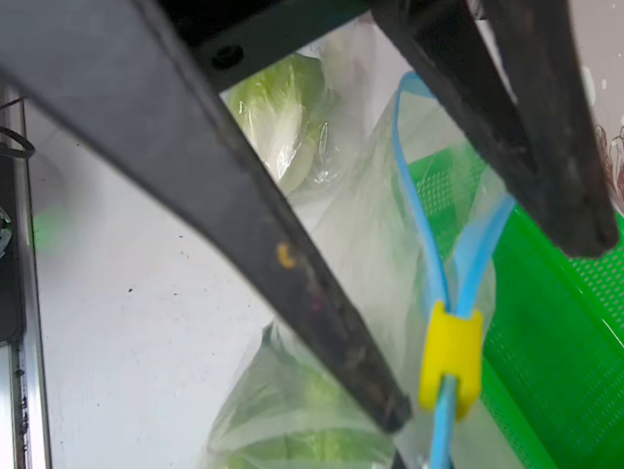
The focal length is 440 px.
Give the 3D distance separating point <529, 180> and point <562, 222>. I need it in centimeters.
About 1.1 centimeters.

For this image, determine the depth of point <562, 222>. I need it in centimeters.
7.8 centimeters from the camera.

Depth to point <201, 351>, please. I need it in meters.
I'd estimate 0.447 meters.

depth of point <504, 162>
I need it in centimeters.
I'd say 8.9 centimeters.

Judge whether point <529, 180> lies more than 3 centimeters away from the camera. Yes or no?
yes

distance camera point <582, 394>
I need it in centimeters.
Its depth is about 44.0 centimeters.

